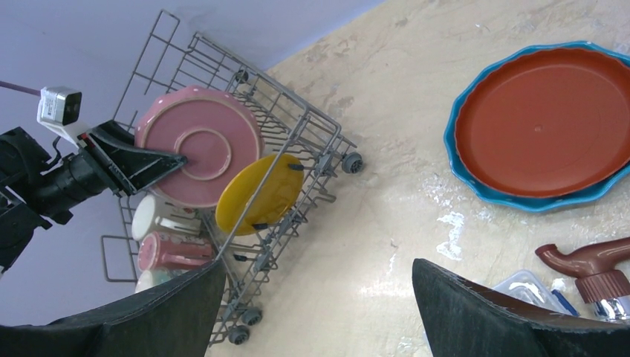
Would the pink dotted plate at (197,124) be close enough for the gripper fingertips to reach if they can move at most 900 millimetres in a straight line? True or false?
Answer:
True
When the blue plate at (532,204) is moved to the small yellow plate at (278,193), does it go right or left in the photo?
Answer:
left
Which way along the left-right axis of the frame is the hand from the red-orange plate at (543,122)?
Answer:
left
